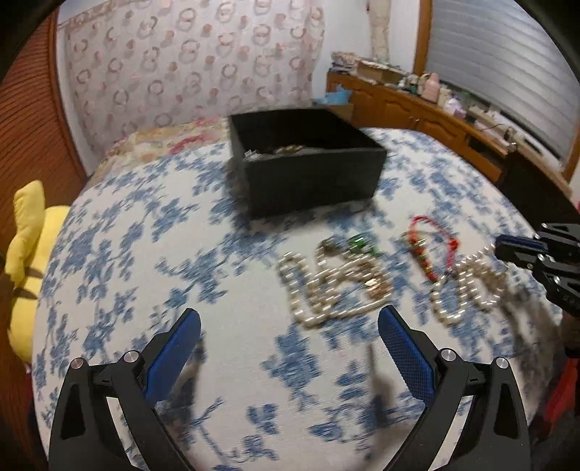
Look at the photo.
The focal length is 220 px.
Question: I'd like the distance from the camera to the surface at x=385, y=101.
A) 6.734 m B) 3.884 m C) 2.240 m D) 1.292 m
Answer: D)

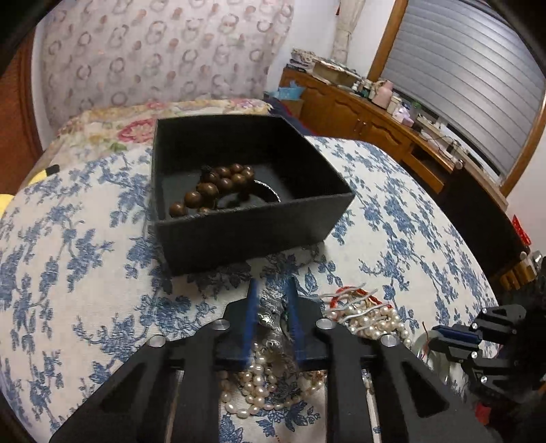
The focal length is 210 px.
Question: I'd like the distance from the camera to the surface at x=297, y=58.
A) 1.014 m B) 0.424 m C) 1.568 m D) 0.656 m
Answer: C)

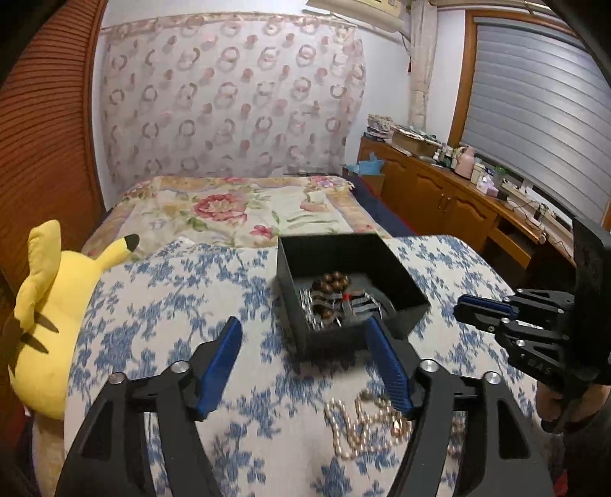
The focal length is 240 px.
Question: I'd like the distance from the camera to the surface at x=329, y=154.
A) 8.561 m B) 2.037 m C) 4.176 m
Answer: B)

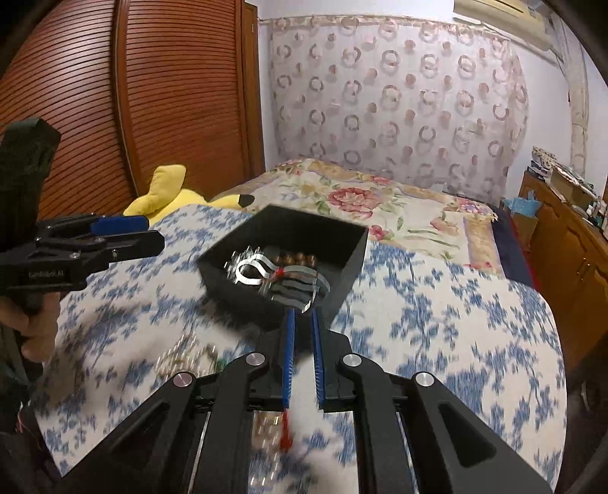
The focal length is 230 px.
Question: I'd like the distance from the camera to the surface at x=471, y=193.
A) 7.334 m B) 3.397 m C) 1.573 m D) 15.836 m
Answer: C)

